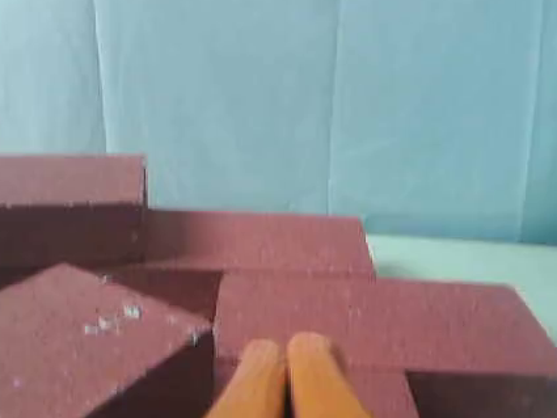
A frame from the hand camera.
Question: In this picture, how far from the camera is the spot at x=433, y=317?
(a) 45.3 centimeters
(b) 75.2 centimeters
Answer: (a)

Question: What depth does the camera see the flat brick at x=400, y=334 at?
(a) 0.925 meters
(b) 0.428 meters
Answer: (b)

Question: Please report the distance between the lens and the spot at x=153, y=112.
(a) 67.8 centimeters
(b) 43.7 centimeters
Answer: (a)

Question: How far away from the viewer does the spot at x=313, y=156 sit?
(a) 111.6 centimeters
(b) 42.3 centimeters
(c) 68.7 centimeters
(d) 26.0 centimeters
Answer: (c)

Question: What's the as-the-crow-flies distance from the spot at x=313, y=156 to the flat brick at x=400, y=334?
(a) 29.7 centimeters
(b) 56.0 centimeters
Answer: (a)

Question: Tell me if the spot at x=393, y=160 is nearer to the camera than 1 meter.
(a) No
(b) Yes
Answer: (b)

